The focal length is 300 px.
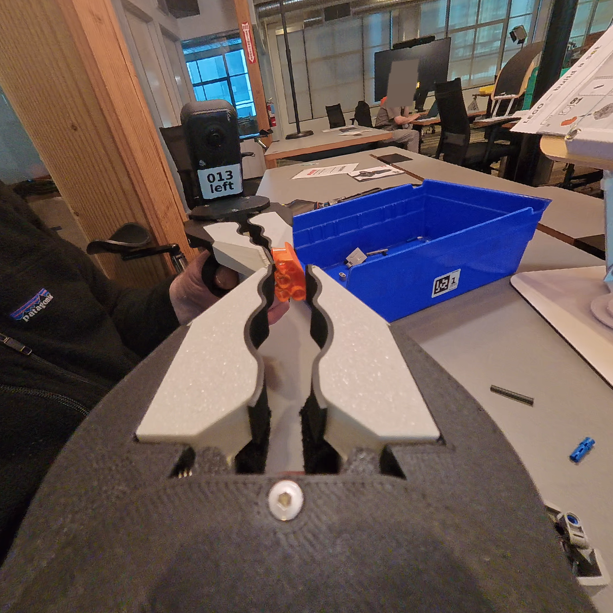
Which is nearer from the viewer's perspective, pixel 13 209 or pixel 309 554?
pixel 309 554

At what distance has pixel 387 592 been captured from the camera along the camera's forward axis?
42mm

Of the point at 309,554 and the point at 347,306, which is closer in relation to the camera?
the point at 309,554

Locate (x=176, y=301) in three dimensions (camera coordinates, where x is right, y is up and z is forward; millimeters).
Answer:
(-151, 7, 331)

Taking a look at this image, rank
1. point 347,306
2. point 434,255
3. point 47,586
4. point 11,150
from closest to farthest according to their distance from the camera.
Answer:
point 47,586 < point 347,306 < point 434,255 < point 11,150

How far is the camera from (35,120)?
488mm

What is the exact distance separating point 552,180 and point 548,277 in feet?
10.544

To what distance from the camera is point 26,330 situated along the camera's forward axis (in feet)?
0.772

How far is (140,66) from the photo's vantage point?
11.225 ft

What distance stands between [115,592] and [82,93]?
0.694m

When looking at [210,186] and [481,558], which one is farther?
[210,186]

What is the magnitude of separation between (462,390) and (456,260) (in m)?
0.326

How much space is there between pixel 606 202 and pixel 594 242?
19.3cm

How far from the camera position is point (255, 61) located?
4000mm

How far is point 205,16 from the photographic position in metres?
4.587

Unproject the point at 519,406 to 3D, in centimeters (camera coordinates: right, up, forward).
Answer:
(18.1, -8.5, 26.9)

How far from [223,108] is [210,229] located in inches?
3.82

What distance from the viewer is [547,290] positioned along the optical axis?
1.274 feet

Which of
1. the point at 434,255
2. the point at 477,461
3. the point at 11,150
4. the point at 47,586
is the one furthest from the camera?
the point at 11,150

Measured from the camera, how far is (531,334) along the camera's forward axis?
336mm

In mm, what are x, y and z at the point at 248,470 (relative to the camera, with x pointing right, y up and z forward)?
(-48, -133, 244)

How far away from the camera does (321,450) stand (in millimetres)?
246

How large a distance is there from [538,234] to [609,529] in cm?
46.1
